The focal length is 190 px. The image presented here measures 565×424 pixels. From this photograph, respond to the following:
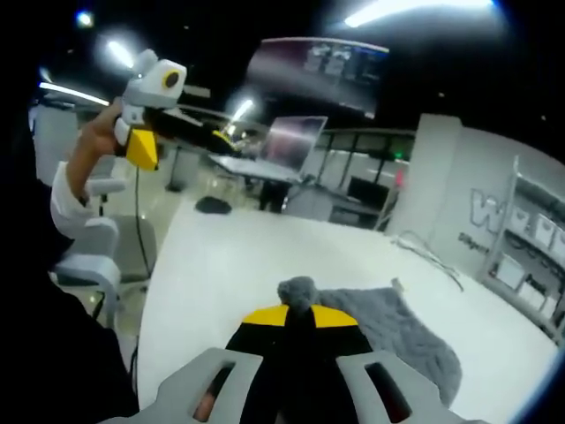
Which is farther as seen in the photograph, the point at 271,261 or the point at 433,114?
the point at 433,114

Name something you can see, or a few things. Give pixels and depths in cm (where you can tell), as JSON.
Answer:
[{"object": "large dark wall screen", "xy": [317, 66], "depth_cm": 54.9}, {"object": "white tabletop", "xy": [229, 256], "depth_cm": 29.4}, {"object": "grey fleecy folded towel", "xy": [388, 331]}, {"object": "lit screen", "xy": [290, 142], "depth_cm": 69.1}]

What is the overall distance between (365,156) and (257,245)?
182.88 inches

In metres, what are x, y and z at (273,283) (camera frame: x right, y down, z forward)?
(-0.031, 0.095, 0.266)

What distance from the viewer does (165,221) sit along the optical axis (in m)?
1.86

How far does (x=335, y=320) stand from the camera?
3.40 inches

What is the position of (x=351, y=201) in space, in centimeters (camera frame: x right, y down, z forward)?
(82.2, -24.2, 257.8)

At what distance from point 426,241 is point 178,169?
453.5 centimetres

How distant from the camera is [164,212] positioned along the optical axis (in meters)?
2.03

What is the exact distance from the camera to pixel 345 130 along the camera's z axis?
4.81m

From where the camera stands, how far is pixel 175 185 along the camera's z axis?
309.6cm

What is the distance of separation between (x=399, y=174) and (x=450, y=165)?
94.7cm

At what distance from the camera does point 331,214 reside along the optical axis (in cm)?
244.3

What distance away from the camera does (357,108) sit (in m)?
0.54

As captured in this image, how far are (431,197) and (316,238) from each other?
9.066ft

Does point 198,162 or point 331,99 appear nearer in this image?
point 331,99

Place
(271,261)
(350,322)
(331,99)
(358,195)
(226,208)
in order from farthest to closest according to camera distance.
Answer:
(358,195), (331,99), (226,208), (271,261), (350,322)

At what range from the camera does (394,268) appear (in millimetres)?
488
